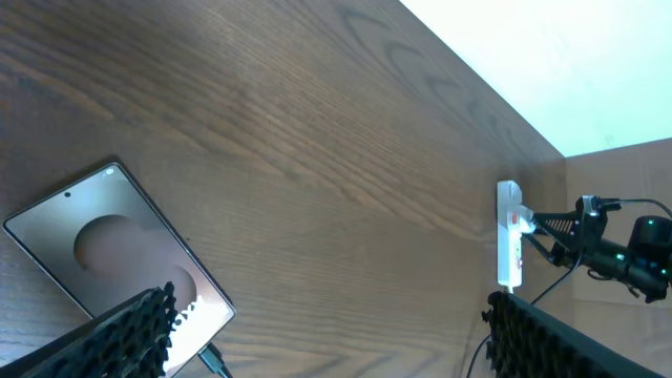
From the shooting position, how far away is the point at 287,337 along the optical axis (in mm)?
345

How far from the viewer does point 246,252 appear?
32.7cm

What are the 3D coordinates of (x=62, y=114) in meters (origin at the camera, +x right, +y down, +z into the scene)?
(-0.202, -0.055, 0.247)

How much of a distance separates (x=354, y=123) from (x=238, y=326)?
0.28 meters

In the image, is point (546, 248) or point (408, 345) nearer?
point (408, 345)

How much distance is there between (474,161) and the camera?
65.3cm

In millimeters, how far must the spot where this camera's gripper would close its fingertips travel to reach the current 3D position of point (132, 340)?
49

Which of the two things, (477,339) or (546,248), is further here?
(546,248)

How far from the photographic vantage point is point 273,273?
0.34 m

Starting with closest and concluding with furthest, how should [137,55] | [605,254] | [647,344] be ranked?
[137,55] < [605,254] < [647,344]

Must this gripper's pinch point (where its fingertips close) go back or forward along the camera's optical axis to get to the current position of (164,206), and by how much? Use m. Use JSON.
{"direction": "forward", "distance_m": 0.189}

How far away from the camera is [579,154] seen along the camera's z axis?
1018mm

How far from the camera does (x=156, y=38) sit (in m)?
0.30

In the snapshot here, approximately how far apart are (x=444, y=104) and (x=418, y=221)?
9.01 inches

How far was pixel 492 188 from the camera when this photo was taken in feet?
2.26

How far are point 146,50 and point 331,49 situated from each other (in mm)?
222

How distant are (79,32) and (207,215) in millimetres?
173

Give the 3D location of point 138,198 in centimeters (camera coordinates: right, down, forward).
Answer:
(-15.7, 0.7, 26.5)

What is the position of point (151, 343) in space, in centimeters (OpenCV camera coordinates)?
(-4.6, 3.8, 8.3)

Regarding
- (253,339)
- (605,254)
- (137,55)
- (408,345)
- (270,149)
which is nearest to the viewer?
(137,55)

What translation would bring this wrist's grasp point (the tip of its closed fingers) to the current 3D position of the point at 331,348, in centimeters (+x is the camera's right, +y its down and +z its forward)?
(-0.8, 14.3, 28.4)

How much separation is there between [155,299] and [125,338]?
0.01 meters

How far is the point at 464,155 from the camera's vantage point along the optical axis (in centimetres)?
63.0

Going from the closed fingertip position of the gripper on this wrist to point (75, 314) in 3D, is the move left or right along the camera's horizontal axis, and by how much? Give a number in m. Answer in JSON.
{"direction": "left", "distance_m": 0.185}

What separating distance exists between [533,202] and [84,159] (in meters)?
0.88

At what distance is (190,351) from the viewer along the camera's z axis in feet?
0.91

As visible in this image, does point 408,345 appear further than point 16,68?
Yes
